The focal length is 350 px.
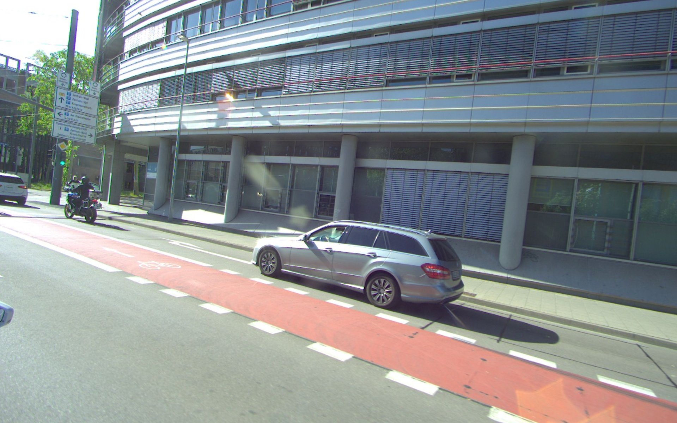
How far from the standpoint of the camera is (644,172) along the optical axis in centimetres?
960

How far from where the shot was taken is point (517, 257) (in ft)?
34.0

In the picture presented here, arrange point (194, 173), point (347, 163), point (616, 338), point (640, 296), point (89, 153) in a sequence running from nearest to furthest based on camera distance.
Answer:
point (616, 338)
point (640, 296)
point (347, 163)
point (194, 173)
point (89, 153)

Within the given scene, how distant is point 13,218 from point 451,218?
15.5 metres

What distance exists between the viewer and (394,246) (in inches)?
258

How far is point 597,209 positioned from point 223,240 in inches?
485

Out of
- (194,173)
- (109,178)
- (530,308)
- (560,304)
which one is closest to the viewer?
(530,308)

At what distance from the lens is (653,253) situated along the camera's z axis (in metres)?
9.65

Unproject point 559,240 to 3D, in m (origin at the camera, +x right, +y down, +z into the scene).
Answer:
(6.69, 0.57, 10.61)

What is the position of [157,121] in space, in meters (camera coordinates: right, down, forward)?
(-9.86, -5.17, 18.78)

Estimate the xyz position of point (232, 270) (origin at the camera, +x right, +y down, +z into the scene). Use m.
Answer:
(-2.51, 1.12, 8.09)

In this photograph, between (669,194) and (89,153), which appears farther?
(89,153)

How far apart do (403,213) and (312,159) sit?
454cm

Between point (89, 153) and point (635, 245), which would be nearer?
point (635, 245)

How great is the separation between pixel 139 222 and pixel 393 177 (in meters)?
11.4

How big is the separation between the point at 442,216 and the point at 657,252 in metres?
5.85

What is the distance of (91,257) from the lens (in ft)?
24.5

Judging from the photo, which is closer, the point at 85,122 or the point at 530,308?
the point at 530,308

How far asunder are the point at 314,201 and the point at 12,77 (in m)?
73.0

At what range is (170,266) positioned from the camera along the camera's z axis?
761 cm

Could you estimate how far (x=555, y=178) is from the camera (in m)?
10.5

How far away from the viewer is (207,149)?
18.5 meters

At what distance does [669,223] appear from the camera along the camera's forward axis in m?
9.51
